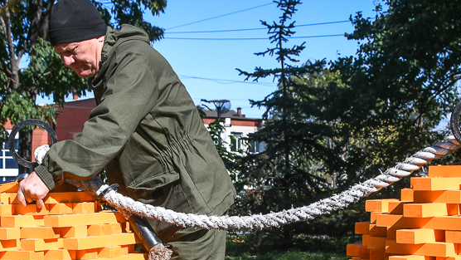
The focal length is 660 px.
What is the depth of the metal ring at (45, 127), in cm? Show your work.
Opposite edges: (45, 121), (14, 160)
Real size ≈ 24.0 cm
Size in the image = √((45 - 14)² + (160 - 121)²) = 50 px
Distance from the camera = focal length × real size / size in the image = 660 × 24.0 / 50 = 316.8 cm
